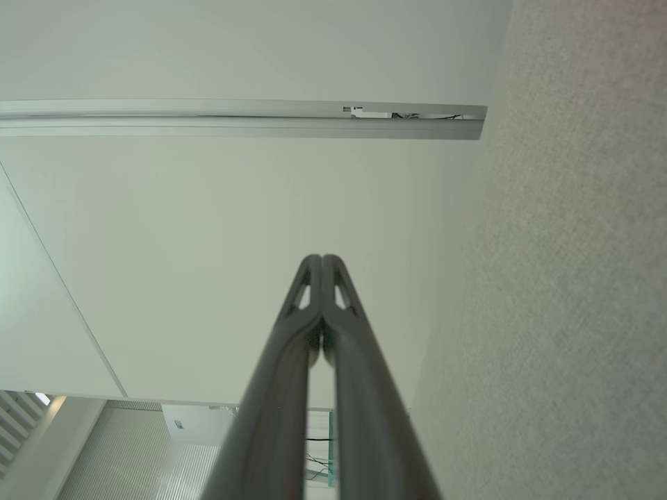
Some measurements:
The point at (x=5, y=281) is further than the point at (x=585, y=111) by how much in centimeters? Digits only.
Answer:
70.0
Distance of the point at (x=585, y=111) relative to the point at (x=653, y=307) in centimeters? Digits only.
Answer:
11.4
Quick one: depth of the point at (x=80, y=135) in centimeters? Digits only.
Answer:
67.2
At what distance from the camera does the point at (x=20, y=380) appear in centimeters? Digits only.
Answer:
113.4
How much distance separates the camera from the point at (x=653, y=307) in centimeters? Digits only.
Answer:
14.8
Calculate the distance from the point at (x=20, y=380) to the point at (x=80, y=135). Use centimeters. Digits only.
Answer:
101.3
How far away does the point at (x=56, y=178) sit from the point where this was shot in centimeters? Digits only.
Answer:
72.5
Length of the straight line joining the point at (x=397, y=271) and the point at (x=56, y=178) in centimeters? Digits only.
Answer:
80.4
